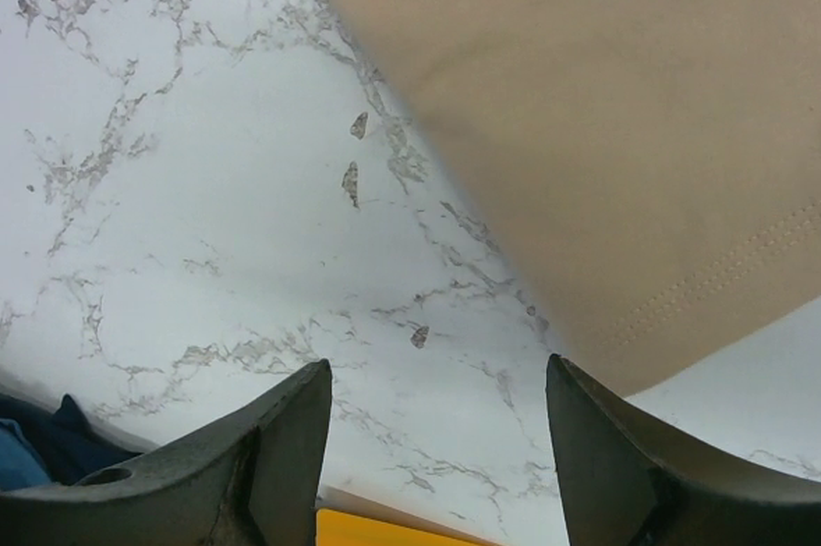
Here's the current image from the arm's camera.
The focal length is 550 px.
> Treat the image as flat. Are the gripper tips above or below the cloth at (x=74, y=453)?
The gripper tips appear above the cloth at (x=74, y=453) in the image.
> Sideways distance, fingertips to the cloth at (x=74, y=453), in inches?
Just about 7.8 inches left.
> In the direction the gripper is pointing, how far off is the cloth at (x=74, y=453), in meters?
0.043 meters ahead.
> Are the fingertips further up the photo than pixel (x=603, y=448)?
Yes.
